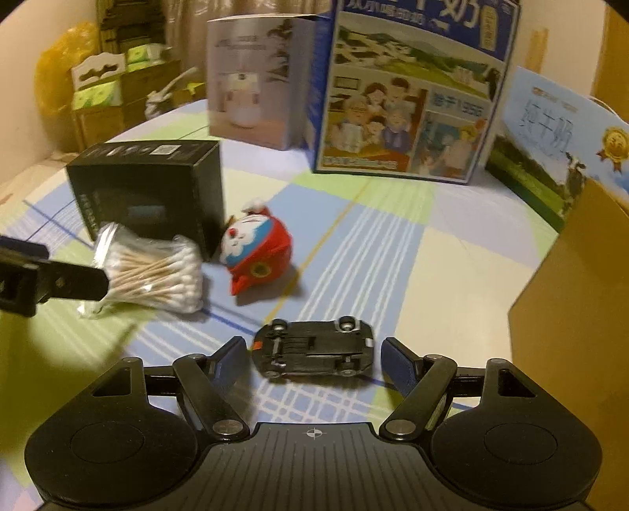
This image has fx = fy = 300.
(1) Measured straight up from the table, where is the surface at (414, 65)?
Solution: 14.2 cm
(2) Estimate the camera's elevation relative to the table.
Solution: 15.1 cm
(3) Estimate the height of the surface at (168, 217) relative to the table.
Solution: 3.8 cm
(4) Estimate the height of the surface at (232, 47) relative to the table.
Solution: 13.6 cm
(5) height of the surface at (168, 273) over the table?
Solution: 2.1 cm
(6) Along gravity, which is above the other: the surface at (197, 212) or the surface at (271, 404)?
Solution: the surface at (197, 212)
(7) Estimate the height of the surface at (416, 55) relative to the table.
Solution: 15.3 cm
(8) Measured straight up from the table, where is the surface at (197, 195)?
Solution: 5.5 cm
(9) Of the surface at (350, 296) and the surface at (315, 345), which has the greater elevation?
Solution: the surface at (315, 345)
